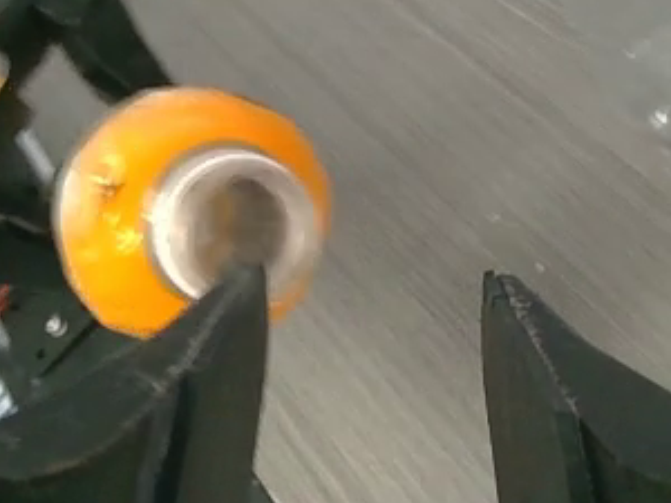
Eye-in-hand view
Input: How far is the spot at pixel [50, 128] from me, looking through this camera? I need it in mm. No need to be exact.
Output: around 587 millimetres
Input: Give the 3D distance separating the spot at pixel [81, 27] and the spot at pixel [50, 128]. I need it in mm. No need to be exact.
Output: around 366 millimetres
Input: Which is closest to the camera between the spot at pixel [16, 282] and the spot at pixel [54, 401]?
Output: the spot at pixel [54, 401]
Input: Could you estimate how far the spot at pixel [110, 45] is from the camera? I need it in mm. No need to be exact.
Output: around 258 millimetres
